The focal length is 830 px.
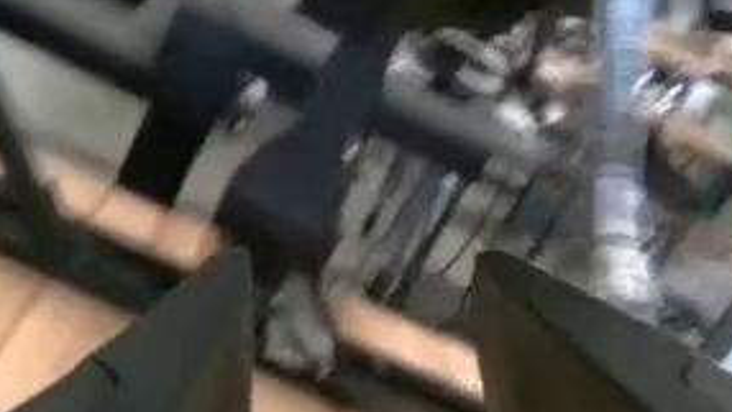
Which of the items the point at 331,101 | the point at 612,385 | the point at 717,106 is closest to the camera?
the point at 612,385

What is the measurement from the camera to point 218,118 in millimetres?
903

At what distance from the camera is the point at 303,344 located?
24.88 inches

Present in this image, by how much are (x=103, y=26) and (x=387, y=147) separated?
1.113ft

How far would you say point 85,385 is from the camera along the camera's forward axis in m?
0.07

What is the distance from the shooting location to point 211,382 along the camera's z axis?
0.07 meters

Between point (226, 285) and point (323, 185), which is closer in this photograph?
point (226, 285)

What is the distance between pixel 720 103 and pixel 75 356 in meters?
2.54

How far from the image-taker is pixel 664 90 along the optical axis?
8.710ft

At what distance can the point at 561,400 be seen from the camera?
0.267 ft

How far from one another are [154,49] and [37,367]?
47.3 centimetres

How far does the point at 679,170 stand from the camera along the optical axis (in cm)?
293.6

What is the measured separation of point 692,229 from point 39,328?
9.210 feet

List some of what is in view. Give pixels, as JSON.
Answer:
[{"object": "blurred pale bar", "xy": [625, 67]}]

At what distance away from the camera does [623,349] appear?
79 millimetres

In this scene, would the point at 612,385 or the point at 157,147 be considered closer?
the point at 612,385

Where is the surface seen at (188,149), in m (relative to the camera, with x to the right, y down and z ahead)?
(-0.203, -0.064, 0.925)

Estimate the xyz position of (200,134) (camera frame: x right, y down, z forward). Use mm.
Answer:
(-186, -81, 915)
